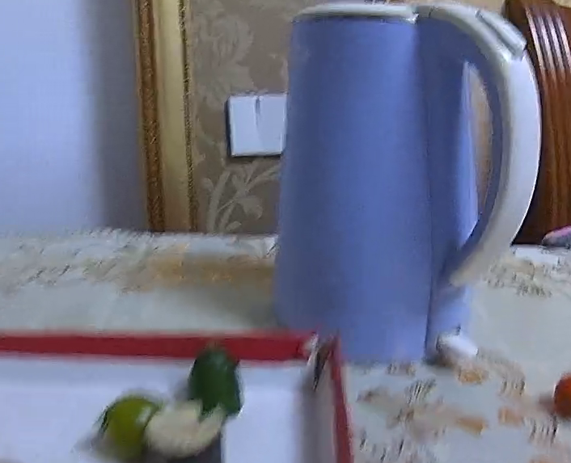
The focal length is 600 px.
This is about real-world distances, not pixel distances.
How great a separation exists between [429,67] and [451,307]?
152 millimetres

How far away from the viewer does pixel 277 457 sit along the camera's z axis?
0.284 metres

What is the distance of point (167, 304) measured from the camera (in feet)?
1.563

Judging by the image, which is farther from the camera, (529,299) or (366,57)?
(529,299)

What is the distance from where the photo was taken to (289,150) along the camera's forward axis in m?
0.410

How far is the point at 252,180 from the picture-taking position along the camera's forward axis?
0.934m

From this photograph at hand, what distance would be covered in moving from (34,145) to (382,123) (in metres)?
0.741

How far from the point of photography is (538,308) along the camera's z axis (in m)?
0.489

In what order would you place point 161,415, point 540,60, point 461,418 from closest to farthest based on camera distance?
point 161,415 → point 461,418 → point 540,60

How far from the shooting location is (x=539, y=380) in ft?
1.217

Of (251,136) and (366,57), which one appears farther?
(251,136)

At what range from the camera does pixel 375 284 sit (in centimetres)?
37.9

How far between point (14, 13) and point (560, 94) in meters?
0.907

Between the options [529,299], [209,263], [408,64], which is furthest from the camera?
[209,263]

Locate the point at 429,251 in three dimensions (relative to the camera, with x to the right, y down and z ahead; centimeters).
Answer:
(9.0, 1.0, 37.4)

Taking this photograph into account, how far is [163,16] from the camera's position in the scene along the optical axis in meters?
0.831

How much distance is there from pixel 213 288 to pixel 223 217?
16.88 inches

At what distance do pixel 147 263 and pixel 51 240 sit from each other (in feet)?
0.510

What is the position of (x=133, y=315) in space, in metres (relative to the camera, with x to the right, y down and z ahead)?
(-0.118, 0.064, 0.454)

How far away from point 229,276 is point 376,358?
193 millimetres

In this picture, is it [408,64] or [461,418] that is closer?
[461,418]

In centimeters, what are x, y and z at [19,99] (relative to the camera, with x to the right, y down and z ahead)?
(-42.2, -23.1, 90.9)

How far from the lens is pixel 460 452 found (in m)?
0.293
